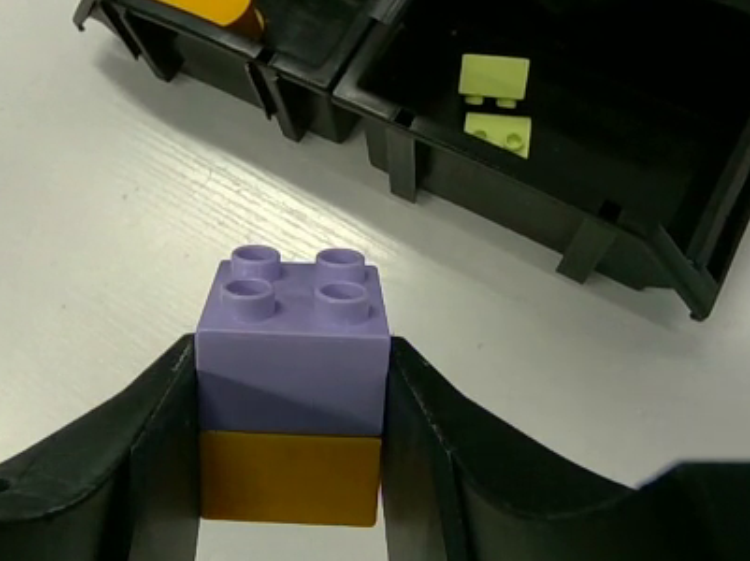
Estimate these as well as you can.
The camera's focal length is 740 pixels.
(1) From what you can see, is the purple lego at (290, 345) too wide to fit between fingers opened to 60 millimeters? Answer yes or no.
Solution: No.
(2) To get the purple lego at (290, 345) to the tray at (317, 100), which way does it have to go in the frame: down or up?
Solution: up
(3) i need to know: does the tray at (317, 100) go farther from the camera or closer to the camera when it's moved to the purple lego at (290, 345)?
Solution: closer
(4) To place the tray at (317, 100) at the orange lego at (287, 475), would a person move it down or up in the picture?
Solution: down
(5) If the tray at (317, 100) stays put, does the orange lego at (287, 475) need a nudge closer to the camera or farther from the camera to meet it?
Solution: farther
